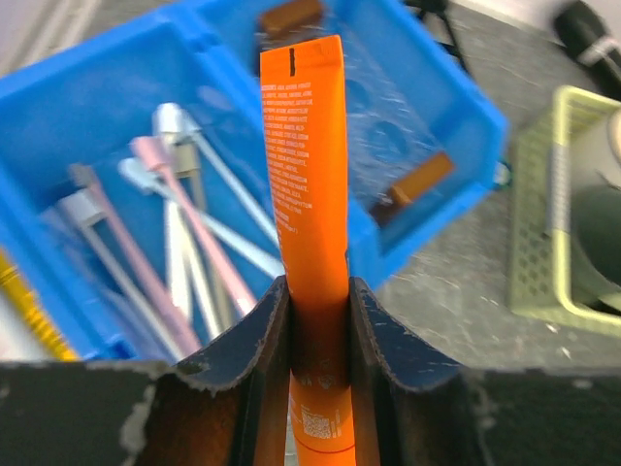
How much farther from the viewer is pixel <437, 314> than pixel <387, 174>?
50 millimeters
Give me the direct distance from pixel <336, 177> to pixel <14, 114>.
250 millimeters
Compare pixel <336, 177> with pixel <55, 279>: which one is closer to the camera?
pixel <336, 177>
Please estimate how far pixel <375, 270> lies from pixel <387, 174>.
78 millimeters
